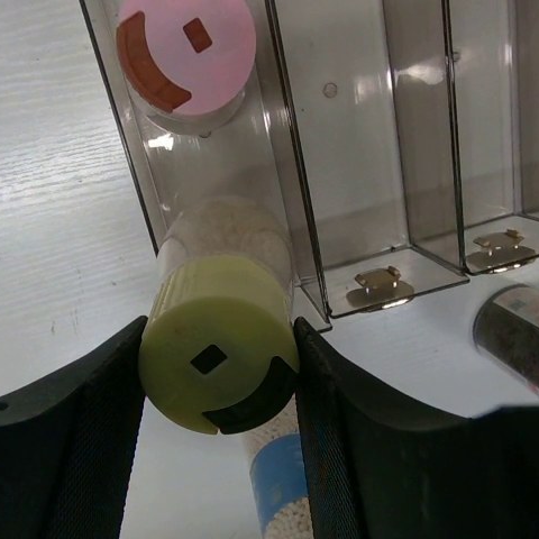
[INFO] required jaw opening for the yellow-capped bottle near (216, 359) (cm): 4
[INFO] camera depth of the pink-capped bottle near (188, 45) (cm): 14
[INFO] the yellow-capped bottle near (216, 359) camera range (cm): 12
